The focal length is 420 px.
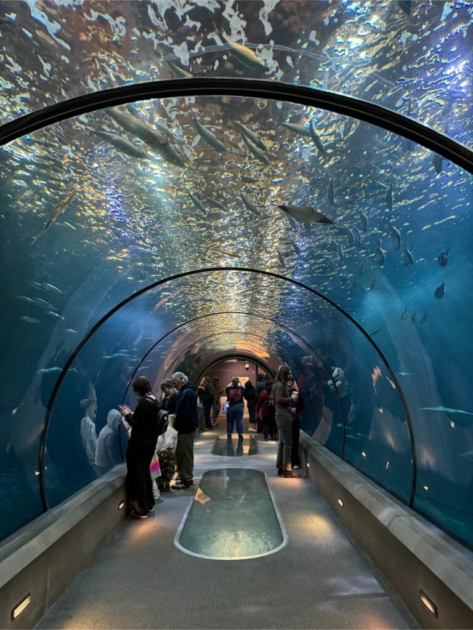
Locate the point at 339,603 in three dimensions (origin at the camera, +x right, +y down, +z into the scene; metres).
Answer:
(0.87, 2.46, 3.58)

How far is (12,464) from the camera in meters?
4.20

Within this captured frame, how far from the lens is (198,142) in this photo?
368 centimetres

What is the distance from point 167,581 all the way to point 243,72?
4391mm

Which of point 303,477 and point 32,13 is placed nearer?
point 32,13

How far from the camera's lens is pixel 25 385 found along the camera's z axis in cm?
460

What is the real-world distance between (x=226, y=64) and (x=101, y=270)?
11.3 ft

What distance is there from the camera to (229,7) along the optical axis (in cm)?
238

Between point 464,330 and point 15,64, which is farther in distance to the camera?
point 464,330

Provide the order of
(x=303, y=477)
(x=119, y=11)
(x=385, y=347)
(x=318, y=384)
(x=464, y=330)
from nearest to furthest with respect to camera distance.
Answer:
(x=119, y=11)
(x=464, y=330)
(x=385, y=347)
(x=303, y=477)
(x=318, y=384)

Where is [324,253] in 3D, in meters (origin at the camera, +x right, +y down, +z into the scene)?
(1.26, -0.87, 6.01)

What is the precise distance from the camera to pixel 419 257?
484 centimetres

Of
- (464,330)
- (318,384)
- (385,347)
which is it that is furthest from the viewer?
(318,384)

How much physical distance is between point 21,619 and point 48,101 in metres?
3.80

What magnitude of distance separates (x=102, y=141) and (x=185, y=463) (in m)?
5.72

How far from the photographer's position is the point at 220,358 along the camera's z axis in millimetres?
22781

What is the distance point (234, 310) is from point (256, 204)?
21.0 feet

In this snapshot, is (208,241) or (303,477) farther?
(303,477)

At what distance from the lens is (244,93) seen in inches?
96.5

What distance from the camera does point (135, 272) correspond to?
6.22 metres

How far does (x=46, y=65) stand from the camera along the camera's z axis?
273cm

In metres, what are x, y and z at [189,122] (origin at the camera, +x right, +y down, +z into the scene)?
(-0.38, -1.56, 3.42)

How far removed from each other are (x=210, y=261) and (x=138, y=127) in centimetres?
351
